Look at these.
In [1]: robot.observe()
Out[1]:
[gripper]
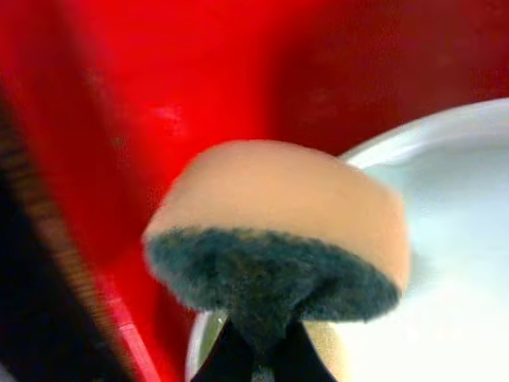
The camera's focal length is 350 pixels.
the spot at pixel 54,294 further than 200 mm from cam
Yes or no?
no

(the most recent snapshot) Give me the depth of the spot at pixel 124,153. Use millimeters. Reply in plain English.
The spot at pixel 124,153 sits about 107 mm away.

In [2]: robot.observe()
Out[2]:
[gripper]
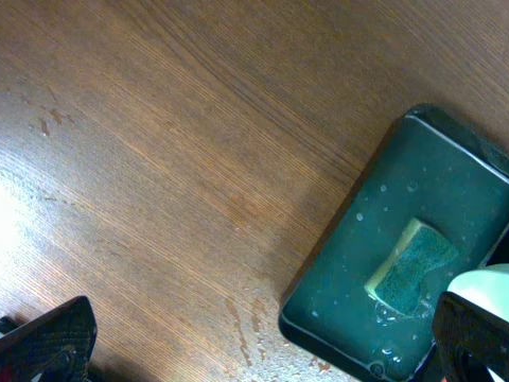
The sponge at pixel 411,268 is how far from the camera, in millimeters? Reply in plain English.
It's roughly 354 mm from the lens.

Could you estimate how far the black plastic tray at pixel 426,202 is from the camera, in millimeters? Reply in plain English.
About 367 mm from the camera.

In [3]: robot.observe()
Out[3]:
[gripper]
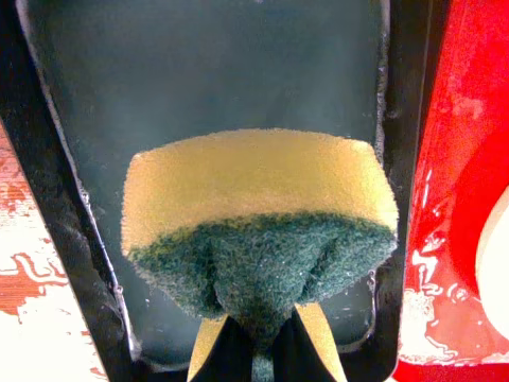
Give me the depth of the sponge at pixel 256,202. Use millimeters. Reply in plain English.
Estimated at 55 mm.

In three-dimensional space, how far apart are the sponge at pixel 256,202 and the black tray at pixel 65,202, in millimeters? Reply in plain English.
Looks like 173 mm.

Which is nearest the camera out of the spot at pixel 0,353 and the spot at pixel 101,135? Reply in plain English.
The spot at pixel 101,135 sits closer.

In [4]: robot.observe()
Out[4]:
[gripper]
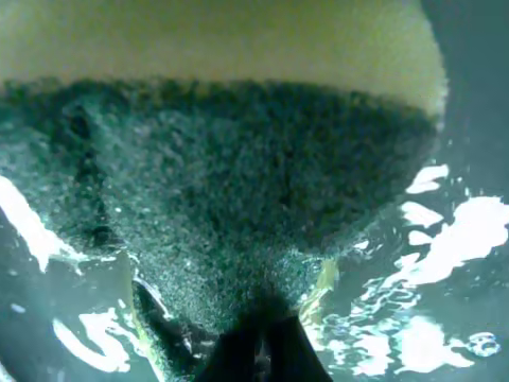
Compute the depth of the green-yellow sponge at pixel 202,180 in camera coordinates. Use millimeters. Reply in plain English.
58 mm or so.

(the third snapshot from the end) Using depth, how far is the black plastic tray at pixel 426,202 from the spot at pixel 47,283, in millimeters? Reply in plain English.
410 mm

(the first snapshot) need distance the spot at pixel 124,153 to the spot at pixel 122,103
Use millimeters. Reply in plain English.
~15 mm

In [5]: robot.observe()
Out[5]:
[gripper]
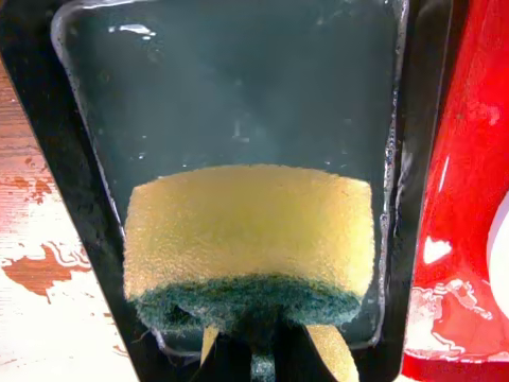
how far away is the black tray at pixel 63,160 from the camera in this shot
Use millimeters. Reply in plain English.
Estimated at 187 mm.

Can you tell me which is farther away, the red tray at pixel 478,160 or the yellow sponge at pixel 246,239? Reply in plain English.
The red tray, by depth.

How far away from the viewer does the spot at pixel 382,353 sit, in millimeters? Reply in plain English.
The spot at pixel 382,353 sits about 253 mm away.

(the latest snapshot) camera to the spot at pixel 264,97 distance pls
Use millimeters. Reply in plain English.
Approximately 187 mm.

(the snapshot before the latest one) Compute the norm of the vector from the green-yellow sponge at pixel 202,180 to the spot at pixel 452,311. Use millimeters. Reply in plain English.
Roughly 83 mm in a straight line.

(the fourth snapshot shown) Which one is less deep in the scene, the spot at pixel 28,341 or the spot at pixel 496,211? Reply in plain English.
It looks like the spot at pixel 496,211 is nearer.

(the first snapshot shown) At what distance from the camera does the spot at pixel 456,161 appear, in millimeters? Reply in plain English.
Estimated at 101 mm.

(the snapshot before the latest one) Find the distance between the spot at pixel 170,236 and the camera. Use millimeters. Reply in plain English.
Somewhere near 66 mm.

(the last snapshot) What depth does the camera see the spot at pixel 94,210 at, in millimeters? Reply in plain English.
About 211 mm.

